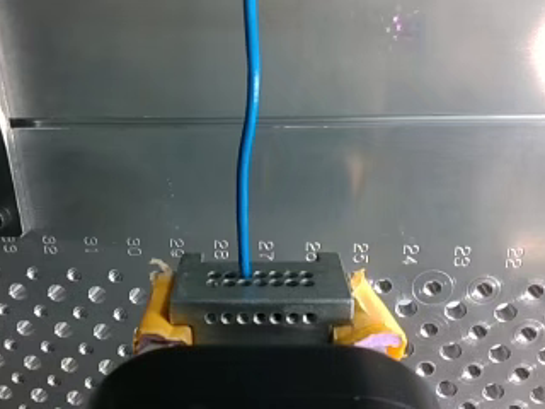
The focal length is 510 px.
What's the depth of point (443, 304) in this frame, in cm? Around 22.0 centimetres
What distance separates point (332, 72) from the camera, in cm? Around 19.5 centimetres
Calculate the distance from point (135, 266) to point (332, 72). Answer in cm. Around 12.0 centimetres
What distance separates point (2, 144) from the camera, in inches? Around 8.4 inches
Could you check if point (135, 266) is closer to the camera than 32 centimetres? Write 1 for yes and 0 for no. 1
